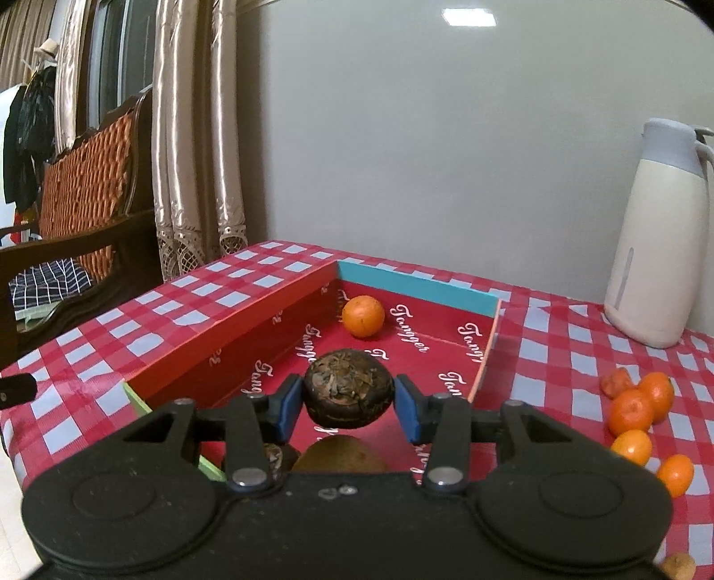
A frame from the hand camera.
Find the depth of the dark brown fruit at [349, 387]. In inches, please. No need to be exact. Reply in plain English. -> The camera is 5 inches from the dark brown fruit at [349, 387].
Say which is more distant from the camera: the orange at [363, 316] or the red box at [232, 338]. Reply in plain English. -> The orange is more distant.
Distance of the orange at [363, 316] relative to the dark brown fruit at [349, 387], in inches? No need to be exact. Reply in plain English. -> About 7 inches.
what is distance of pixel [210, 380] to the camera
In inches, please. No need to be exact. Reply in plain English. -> 8 inches, roughly.
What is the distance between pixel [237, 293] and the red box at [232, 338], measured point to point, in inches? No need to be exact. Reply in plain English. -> Roughly 7 inches.
